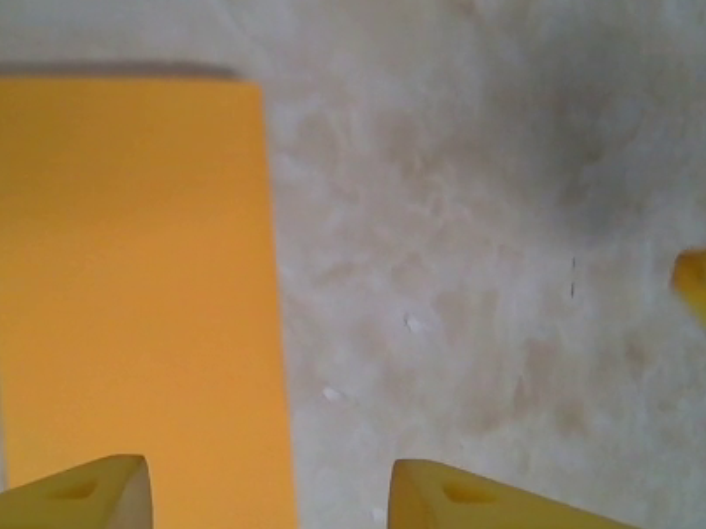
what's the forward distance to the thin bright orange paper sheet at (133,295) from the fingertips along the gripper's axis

126mm.

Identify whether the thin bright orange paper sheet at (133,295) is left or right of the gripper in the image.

Left.

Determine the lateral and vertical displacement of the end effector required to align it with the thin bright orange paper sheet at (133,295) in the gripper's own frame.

Left 45mm; down 43mm.

